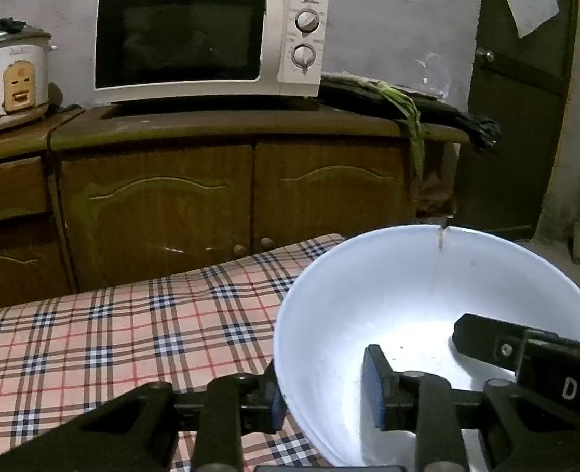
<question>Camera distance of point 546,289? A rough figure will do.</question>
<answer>Roughly 6 inches from the viewpoint.</answer>
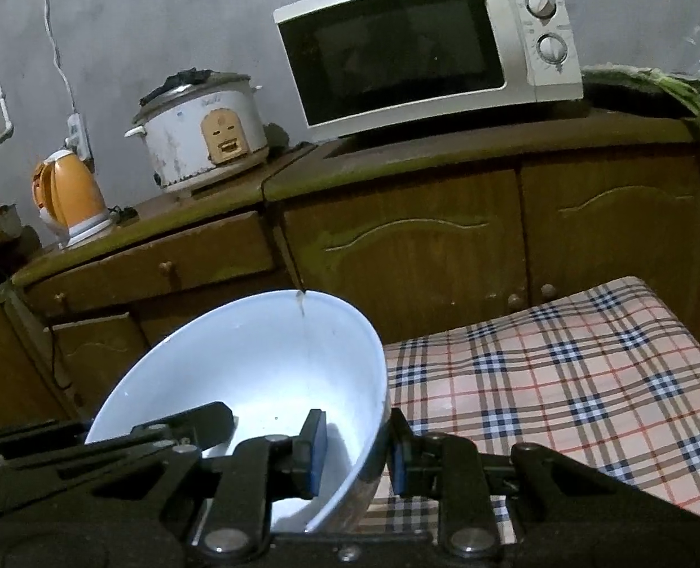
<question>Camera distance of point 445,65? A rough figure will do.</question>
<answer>Roughly 23 inches from the viewpoint.</answer>
